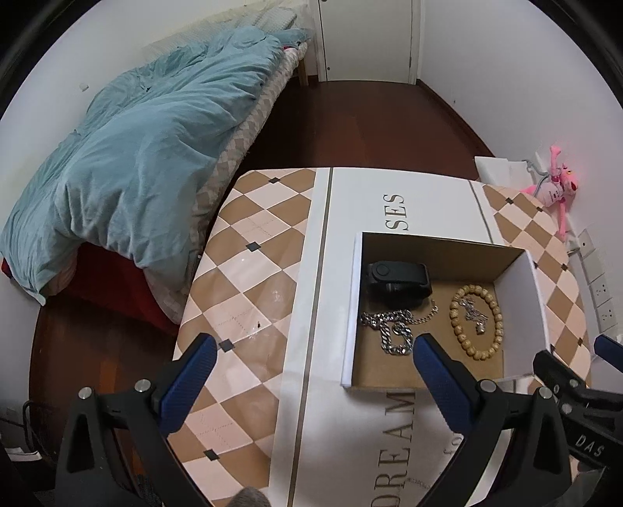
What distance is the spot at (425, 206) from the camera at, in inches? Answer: 11.5 in
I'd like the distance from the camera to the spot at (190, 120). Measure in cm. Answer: 28.7 cm
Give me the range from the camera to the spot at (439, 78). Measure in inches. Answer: 49.3 in
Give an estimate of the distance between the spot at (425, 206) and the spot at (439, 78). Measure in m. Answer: 1.890 m
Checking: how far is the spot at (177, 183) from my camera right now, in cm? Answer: 26.2 cm
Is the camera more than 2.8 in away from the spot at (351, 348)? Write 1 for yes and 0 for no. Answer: 1
